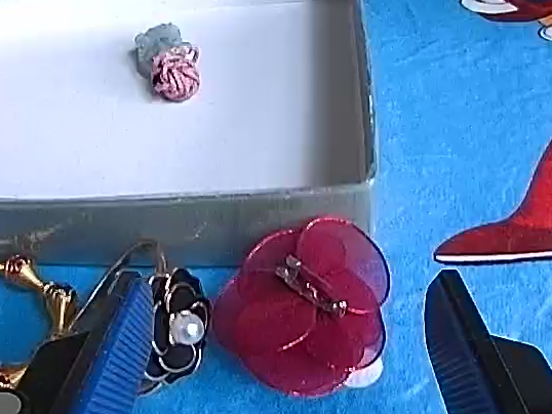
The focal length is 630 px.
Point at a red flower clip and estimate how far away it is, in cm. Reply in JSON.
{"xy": [297, 314], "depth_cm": 14.8}
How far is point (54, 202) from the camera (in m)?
0.173
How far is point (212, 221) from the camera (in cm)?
17.4
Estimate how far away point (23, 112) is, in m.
0.262
